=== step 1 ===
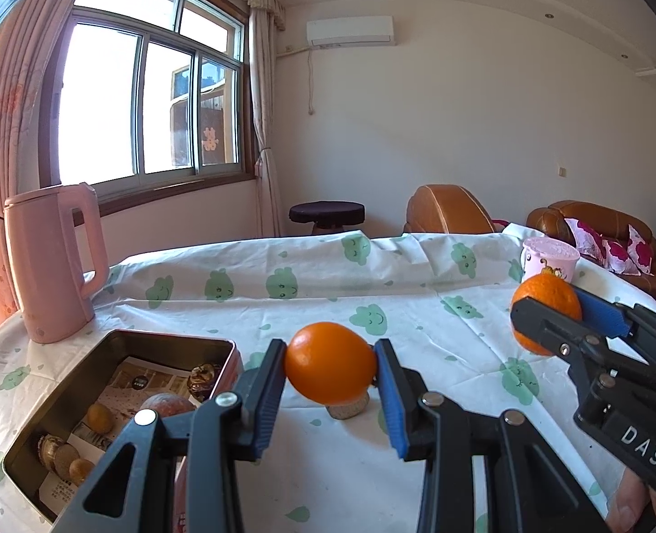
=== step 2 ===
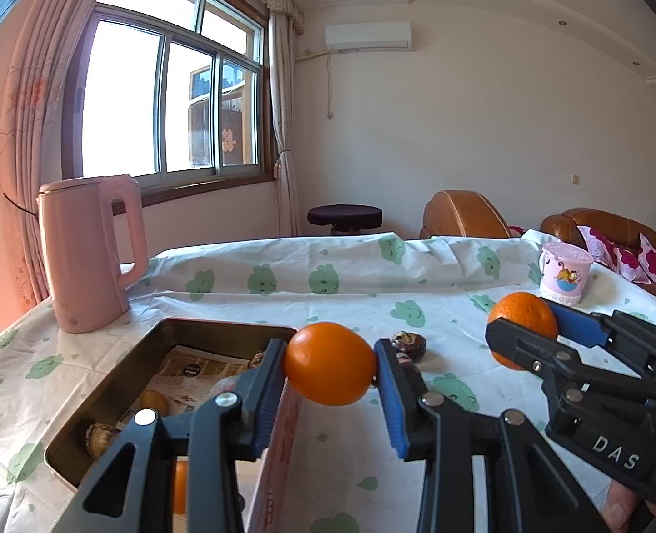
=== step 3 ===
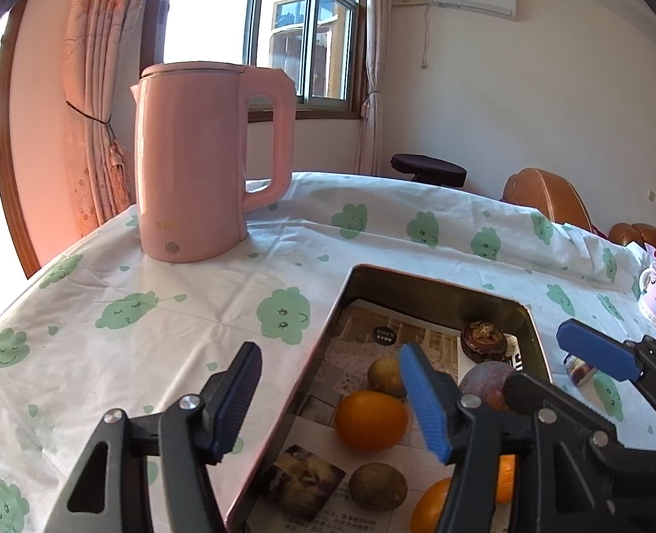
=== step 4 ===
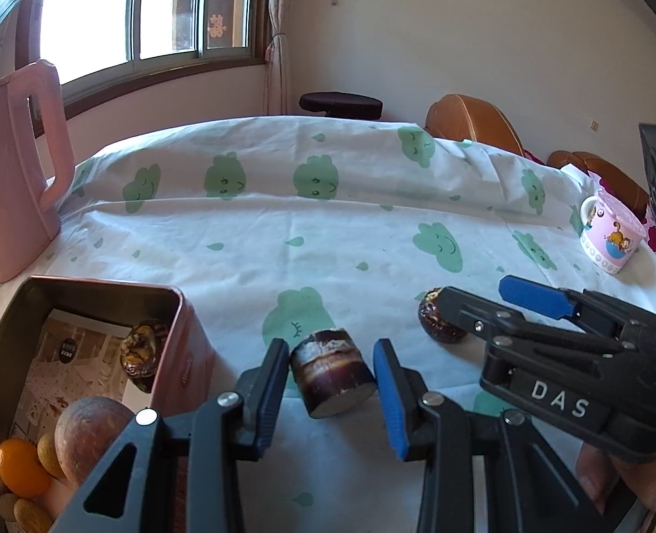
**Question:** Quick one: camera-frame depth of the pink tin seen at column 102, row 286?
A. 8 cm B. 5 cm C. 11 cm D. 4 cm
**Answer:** C

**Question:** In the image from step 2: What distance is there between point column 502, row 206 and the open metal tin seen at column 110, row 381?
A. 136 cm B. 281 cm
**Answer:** B

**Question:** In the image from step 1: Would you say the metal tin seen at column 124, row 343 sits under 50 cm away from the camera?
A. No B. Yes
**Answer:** B

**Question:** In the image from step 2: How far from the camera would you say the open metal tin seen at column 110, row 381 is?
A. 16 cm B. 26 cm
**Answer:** A

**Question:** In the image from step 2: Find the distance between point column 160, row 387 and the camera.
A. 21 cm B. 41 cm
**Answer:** A

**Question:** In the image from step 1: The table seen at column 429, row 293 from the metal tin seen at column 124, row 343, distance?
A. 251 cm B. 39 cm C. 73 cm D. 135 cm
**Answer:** B

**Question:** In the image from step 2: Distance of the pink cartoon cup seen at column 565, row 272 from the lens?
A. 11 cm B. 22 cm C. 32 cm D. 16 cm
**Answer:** C

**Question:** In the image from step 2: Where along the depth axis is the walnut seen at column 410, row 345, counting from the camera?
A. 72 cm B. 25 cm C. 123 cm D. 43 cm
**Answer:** B

